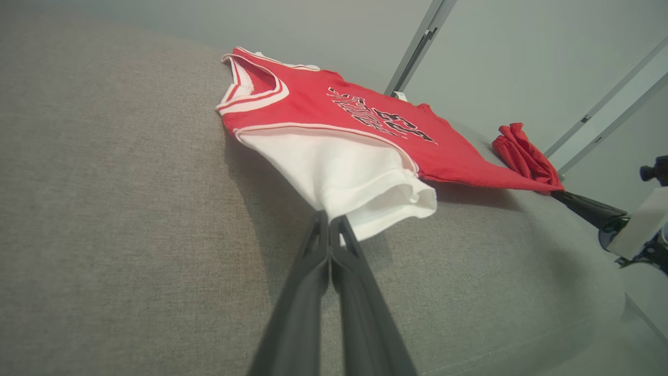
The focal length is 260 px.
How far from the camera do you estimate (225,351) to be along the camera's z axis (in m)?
0.138

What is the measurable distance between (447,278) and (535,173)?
0.381m

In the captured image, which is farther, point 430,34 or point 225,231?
point 430,34

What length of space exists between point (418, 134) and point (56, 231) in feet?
1.262

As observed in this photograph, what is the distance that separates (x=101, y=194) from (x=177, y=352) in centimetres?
10.7

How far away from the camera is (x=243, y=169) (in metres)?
0.210

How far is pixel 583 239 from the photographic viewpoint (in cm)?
41.9

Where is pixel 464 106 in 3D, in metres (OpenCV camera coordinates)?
(0.495, -0.353, 0.960)

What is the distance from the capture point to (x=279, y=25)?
640 millimetres

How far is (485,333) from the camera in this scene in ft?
0.724

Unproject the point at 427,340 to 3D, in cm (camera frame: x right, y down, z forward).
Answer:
(7.2, 10.8, 19.4)

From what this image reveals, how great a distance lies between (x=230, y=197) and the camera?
189mm

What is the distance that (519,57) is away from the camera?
33.53 inches

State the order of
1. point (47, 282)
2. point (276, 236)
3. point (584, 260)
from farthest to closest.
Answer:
point (584, 260) → point (276, 236) → point (47, 282)

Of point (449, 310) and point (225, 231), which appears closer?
point (225, 231)

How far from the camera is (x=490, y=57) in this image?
83.4 cm

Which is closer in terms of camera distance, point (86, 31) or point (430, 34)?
point (86, 31)

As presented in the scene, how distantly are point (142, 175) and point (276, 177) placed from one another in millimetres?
95

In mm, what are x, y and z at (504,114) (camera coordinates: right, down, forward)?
(698, -348, 1026)

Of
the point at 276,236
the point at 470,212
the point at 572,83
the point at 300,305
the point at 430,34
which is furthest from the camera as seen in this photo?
the point at 572,83

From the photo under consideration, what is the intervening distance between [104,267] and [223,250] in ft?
0.201

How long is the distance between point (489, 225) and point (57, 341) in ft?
1.225

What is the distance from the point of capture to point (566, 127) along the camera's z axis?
1.155 meters
